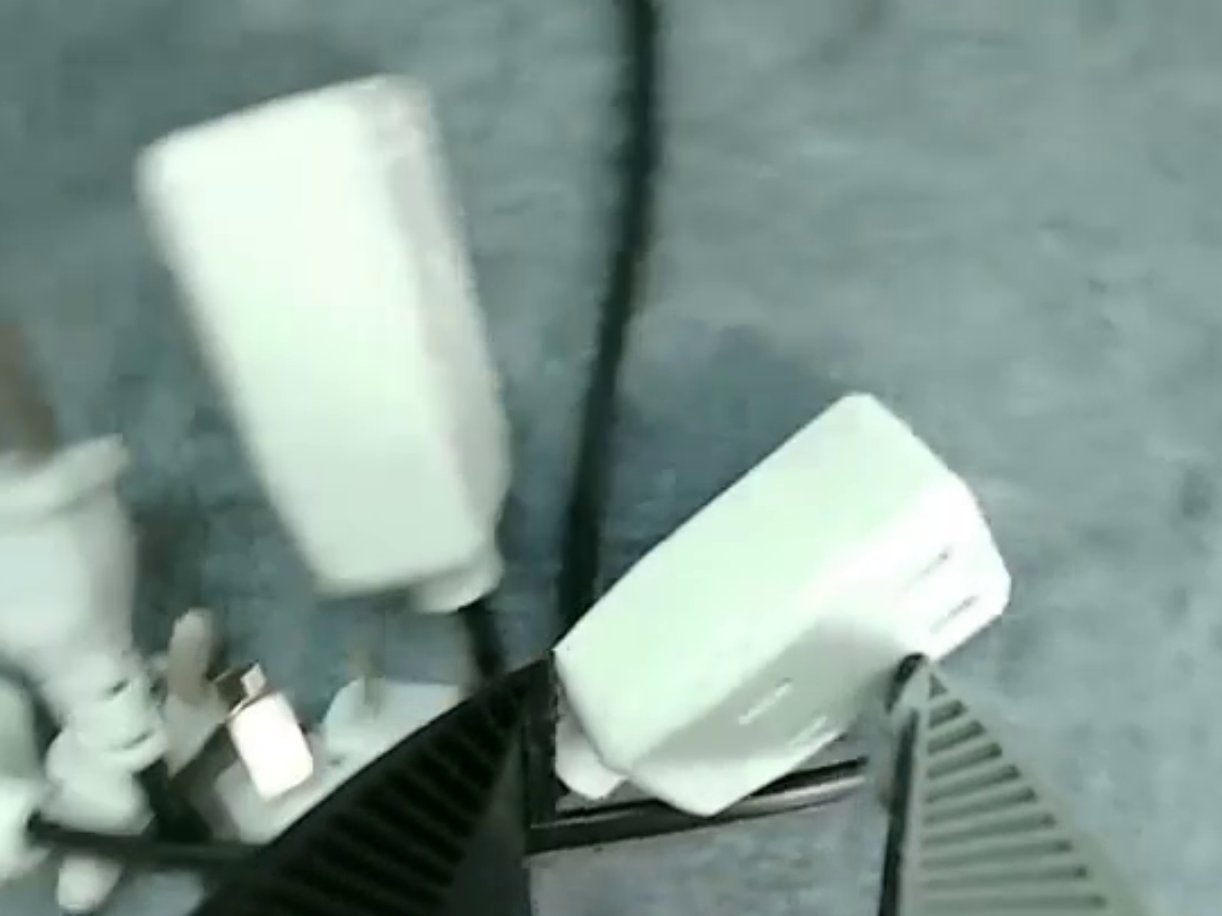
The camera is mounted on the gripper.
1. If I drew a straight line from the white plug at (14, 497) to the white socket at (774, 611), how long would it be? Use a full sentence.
Measured in 3D, the distance from the white plug to the white socket is 7.7 centimeters.
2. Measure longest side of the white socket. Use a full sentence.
Based on the photo, the length of the white socket is estimated at 5.6 centimeters.
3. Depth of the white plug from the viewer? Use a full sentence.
The range from the camera to the white plug is 10.3 centimeters.
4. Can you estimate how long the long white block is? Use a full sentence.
Tip to tip, the long white block measures about 4.8 centimeters.
